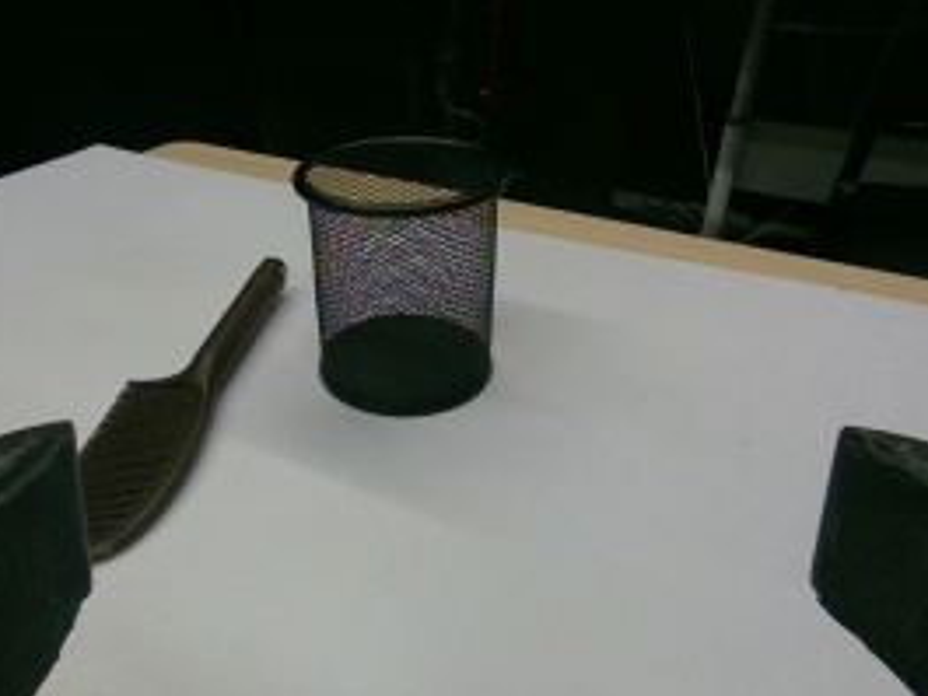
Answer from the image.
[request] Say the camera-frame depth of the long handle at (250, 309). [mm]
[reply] 394
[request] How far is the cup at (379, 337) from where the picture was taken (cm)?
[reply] 31.9
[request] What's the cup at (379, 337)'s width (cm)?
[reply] 7.3
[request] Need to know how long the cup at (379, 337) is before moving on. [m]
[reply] 0.126
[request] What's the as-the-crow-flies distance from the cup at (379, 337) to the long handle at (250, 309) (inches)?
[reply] 4.1
